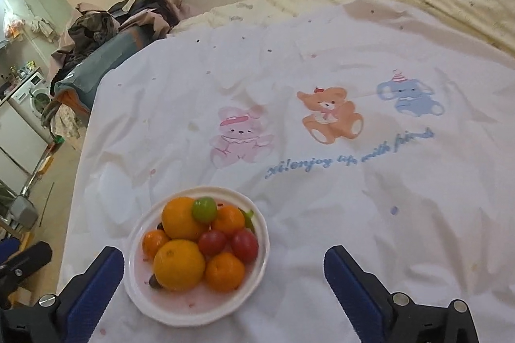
- The green fruit at <205, 208> to the red fruit at <243, 241>, how far? Tell me briefly.
- Best guess: 6.1 centimetres.
- The bowl at <199, 306> to the cloth at <431, 181>, how far? Tell me briefly.
- Best guess: 31.9 centimetres.
- Depth of the red fruit at <243, 241> from the viewer? Tell me briefly.
- 26.8 centimetres from the camera.
- Ignore everything else; how wide is the red fruit at <243, 241>? Tell me briefly.
- Close to 3.7 centimetres.
- the green fruit at <205, 208> how wide
Tell me briefly.
- Around 3.1 centimetres, I'd say.
- What's the camera depth reading for the cloth at <431, 181>? Tell me briefly.
- That's 21.9 centimetres.
